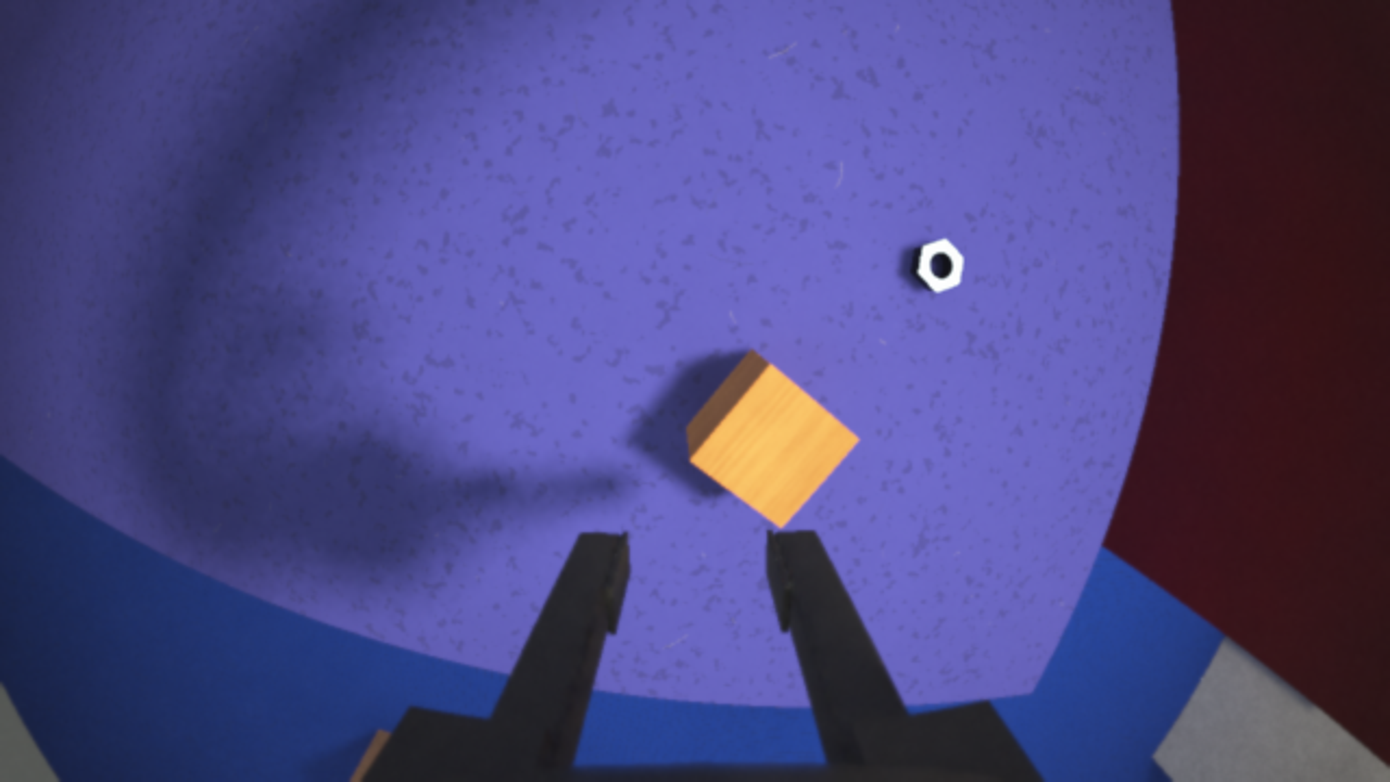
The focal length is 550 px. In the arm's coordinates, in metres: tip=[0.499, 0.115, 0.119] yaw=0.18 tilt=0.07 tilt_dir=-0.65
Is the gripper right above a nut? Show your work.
Nut: pixel (948, 266)
Where the gripper would land: (687, 455)
Gap right in the image: about 0.113 m
Gap up in the image: about 0.081 m
Image right, in the arm's axes = (cos(yaw), sin(yaw)) = (cos(0.18), sin(0.18)) = (0.984, 0.179)
Image up, in the arm's axes = (-sin(yaw), cos(yaw)) = (-0.179, 0.984)
Move = gap right * image right + gap up * image up = 0.113 * (0.984, 0.179) + 0.081 * (-0.179, 0.984) = (0.097, 0.100) m
New position = tip + move = (0.499, 0.115) + (0.097, 0.100) = (0.596, 0.215) m
Distance to move = sqrt(0.097^2 + 0.100^2) = 0.139 m
Lined up (within 0.02 m)? 0.139 >= 0.02, so no
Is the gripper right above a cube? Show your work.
Cube: pixel (767, 439)
Where the gripper would land: (687, 455)
Gap right in the image: about 0.027 m
Gap up in the image: about 0.019 m
Image right, in the arm's axes = (cos(yaw), sin(yaw)) = (cos(0.18), sin(0.18)) = (0.984, 0.179)
Image up, in the arm's axes = (-sin(yaw), cos(yaw)) = (-0.179, 0.984)
Move = gap right * image right + gap up * image up = 0.027 * (0.984, 0.179) + 0.019 * (-0.179, 0.984) = (0.023, 0.024) m
New position = tip + move = (0.499, 0.115) + (0.023, 0.024) = (0.522, 0.139) m
Distance to move = sqrt(0.023^2 + 0.024^2) = 0.033 m
Lined up (within 0.02 m)? 0.033 >= 0.02, so no
